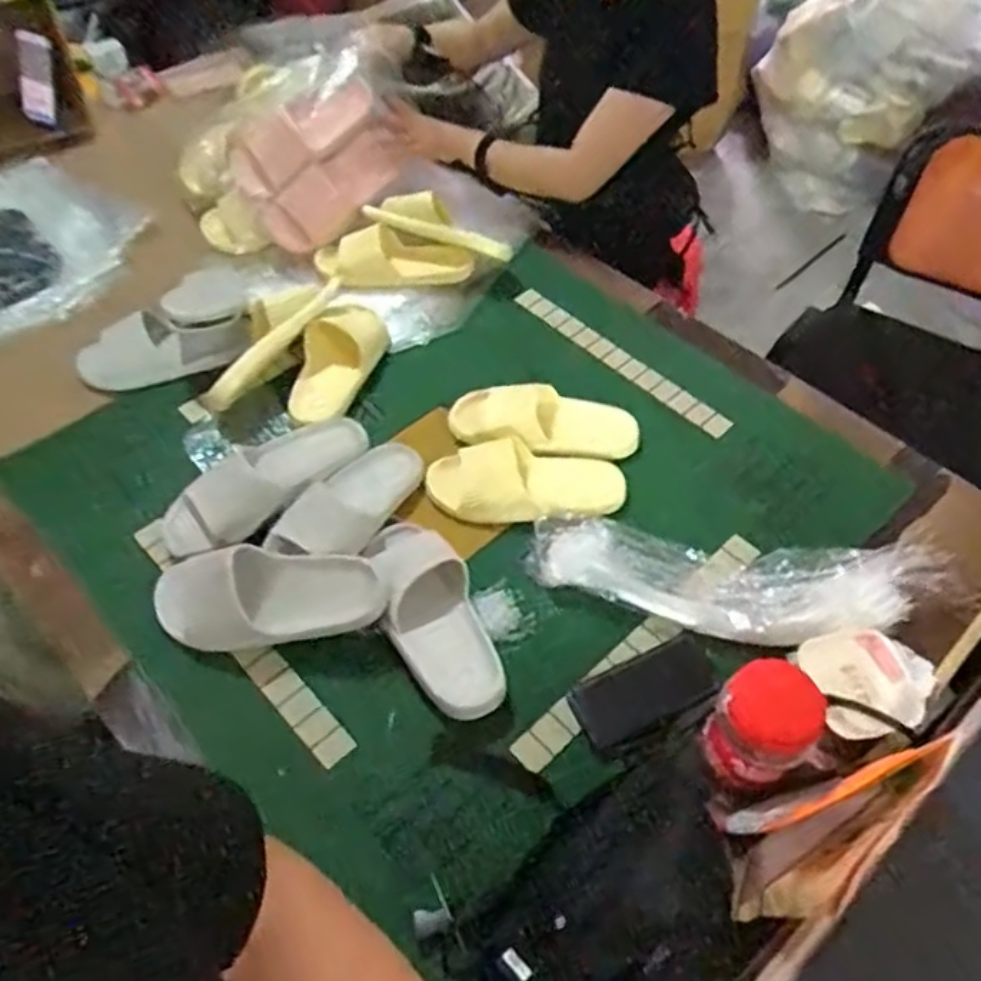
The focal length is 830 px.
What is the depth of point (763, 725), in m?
0.753
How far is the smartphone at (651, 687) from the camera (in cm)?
88.7
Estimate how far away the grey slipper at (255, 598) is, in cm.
93.4
